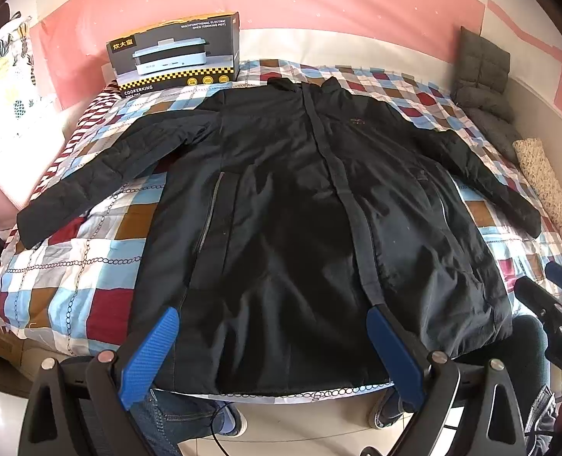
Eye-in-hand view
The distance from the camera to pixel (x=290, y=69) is 28.2 inches.
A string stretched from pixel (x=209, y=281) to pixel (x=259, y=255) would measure 2.4 inches.
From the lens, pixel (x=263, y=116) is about 17.9 inches away.
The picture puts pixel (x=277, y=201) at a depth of 11.9 inches.
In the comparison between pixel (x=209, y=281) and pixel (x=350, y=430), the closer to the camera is pixel (x=209, y=281).
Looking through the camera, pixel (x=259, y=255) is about 9.9 inches away.
